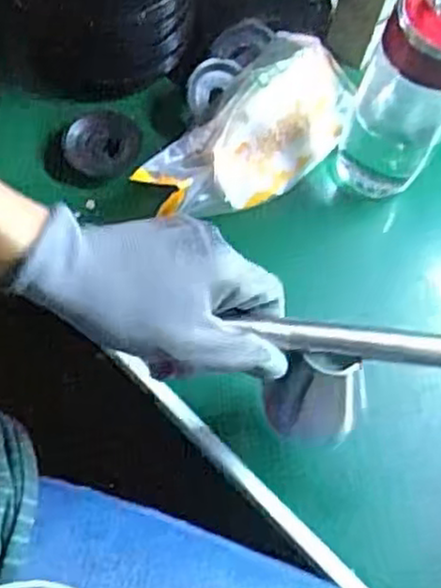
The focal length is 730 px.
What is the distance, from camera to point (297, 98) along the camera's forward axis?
56.5cm

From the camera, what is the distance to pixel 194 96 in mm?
585

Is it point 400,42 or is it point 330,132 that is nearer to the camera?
point 400,42

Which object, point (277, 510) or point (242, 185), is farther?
point (242, 185)

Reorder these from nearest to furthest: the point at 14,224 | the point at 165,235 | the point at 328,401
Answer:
the point at 14,224 → the point at 165,235 → the point at 328,401

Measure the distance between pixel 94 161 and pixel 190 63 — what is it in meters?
0.122

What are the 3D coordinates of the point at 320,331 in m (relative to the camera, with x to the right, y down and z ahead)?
(0.055, 0.020, 0.416)

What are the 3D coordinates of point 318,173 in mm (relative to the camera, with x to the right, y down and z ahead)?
(79, -98, 594)

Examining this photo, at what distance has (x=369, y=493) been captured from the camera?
500mm

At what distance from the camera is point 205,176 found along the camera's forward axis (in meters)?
0.520

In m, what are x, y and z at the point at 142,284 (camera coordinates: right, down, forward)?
(-0.040, -0.005, 0.367)

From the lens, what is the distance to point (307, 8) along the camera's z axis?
0.658 m

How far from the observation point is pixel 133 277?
36.8 centimetres

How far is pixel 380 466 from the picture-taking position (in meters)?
0.505

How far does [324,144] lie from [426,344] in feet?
0.723

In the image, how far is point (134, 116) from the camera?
584 mm

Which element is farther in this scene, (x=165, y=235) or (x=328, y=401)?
(x=328, y=401)

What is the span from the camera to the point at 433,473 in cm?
50.7

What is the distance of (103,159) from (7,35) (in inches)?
6.46

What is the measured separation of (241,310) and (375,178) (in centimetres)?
22.9

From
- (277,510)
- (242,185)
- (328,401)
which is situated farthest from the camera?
(242,185)

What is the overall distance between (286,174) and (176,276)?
0.726 ft

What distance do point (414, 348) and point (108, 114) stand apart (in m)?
0.310
